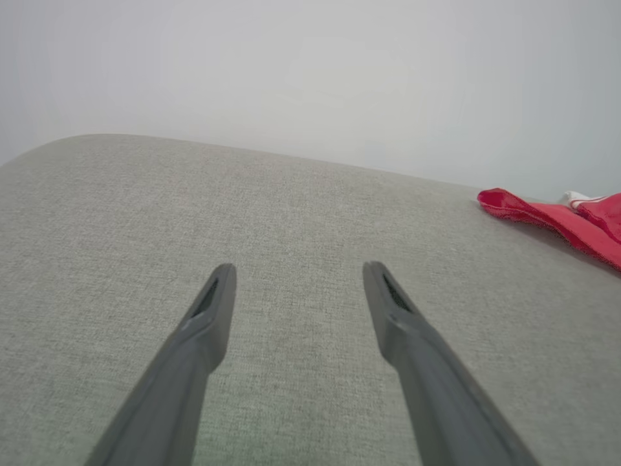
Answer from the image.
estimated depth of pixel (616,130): 20.8 in.
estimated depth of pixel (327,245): 10.0 in.
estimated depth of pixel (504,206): 12.8 in.
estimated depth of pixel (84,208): 10.1 in.
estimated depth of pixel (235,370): 6.6 in.
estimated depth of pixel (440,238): 11.1 in.
